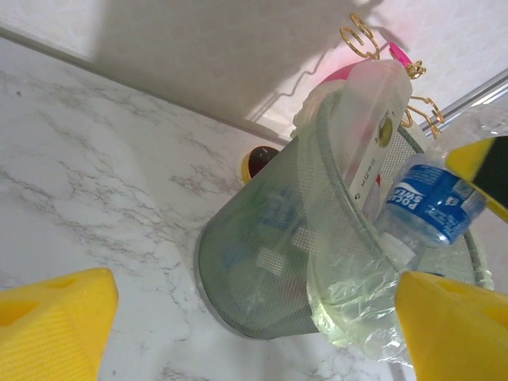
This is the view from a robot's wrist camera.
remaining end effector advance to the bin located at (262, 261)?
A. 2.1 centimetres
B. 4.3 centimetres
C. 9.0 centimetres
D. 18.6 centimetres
D

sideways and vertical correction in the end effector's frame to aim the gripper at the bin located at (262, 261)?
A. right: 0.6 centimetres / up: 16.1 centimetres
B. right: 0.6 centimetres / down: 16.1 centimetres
B

